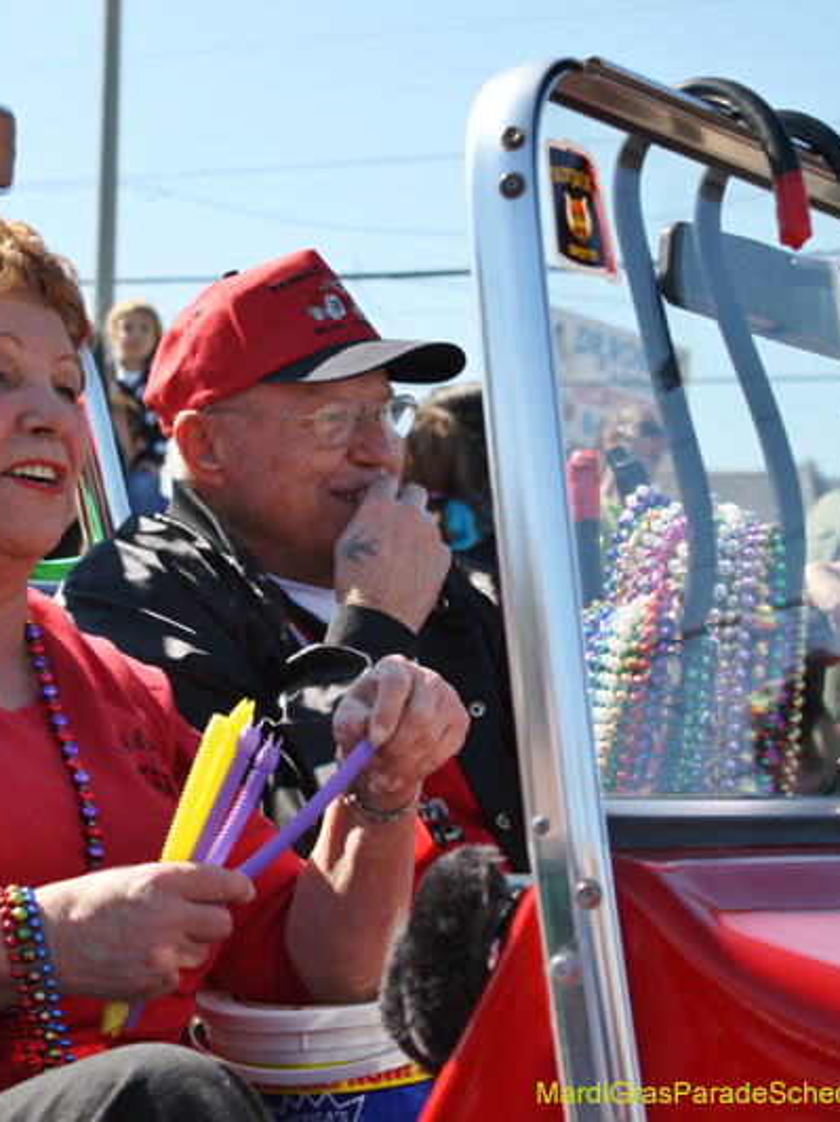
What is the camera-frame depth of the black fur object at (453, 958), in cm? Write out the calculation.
Edge pixels: (494, 846), (403, 1051)
True size parallel to the image plane: about 17.5 cm
Apparent size = sqrt((494 - 403)^2 + (1051 - 846)^2) = 224 px
Focal length: about 1440 px
Distance = focal length * true size / apparent size = 1440 * 17.5 / 224 = 112.5 cm
